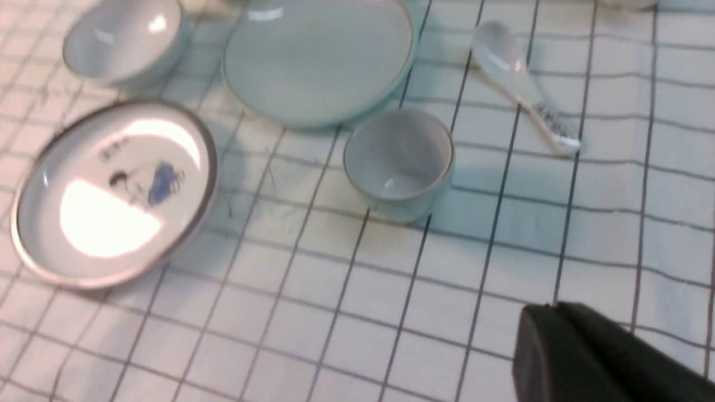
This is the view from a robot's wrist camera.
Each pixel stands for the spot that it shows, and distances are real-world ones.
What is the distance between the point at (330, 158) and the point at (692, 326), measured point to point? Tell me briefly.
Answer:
Best guess: 286 millimeters.
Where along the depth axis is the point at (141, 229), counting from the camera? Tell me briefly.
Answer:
Somewhere near 429 millimeters.
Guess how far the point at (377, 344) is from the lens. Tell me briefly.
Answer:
About 358 millimeters from the camera.
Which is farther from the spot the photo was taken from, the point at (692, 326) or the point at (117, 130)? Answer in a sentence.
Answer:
It's the point at (117, 130).
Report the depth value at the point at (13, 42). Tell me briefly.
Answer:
593 millimeters.
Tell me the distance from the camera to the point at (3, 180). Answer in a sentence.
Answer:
That's 497 millimeters.
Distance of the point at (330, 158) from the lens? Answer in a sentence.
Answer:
I'd estimate 431 millimeters.
